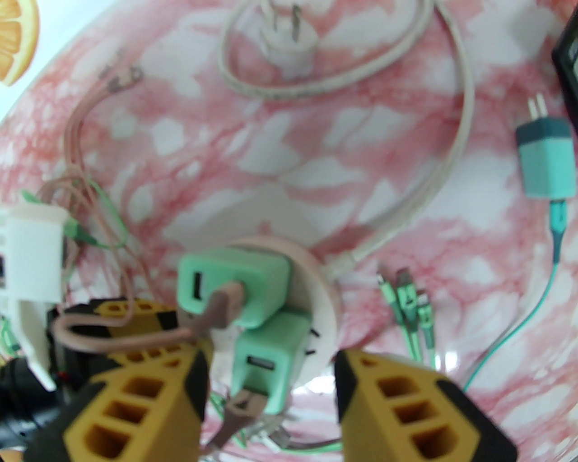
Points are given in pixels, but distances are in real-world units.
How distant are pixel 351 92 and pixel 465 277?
0.437ft

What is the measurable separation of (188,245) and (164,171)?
5.7cm

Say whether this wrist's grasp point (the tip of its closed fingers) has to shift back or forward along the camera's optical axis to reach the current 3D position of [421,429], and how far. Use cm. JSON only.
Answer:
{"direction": "back", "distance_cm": 4.5}

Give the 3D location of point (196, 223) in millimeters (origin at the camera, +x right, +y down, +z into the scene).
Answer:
(-51, 3, 205)

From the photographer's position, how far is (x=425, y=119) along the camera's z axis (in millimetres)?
155

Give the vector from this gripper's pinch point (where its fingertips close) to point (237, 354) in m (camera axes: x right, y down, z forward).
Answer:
(-0.016, 0.009, 0.028)

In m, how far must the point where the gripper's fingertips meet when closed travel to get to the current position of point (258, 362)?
0.031

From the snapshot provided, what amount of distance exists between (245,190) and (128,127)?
0.121 m

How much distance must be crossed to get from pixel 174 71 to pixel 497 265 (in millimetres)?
267

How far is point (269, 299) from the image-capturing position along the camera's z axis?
123 mm

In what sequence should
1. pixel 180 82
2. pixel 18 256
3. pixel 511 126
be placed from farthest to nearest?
pixel 180 82
pixel 511 126
pixel 18 256

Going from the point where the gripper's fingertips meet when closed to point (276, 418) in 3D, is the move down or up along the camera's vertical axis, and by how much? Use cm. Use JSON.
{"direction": "down", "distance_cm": 9.6}

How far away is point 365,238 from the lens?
0.171m

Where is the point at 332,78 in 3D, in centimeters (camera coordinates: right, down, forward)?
(3.8, -8.7, 17.0)

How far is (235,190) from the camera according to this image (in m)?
0.194

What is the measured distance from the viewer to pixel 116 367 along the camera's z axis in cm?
11.8

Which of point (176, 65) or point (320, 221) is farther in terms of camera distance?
point (176, 65)

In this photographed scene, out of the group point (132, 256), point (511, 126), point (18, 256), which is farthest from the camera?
point (132, 256)

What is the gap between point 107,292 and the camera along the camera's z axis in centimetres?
24.0

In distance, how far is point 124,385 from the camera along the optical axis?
0.062 metres

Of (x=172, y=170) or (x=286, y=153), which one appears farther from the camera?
(x=172, y=170)

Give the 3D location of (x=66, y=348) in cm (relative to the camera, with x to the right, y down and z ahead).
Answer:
(-11.4, 7.2, 12.4)

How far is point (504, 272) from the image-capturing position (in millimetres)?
143

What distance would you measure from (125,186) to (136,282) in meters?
0.079

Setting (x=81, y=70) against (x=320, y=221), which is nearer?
(x=320, y=221)

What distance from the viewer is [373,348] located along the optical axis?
6.78 inches

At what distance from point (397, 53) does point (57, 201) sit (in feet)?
1.107
